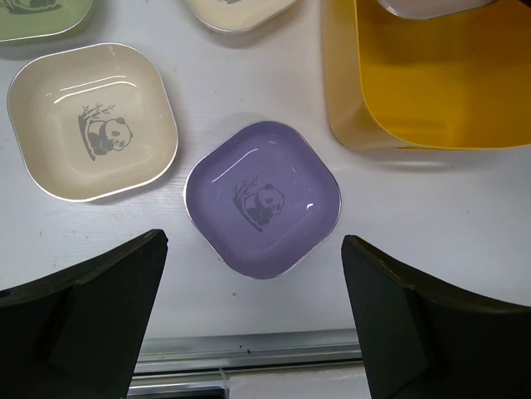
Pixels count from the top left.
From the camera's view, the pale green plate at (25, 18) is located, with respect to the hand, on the left.
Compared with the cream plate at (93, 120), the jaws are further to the right in the image.
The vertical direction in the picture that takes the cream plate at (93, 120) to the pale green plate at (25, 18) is up.
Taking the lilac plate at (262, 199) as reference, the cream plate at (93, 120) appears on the left side in the photo.
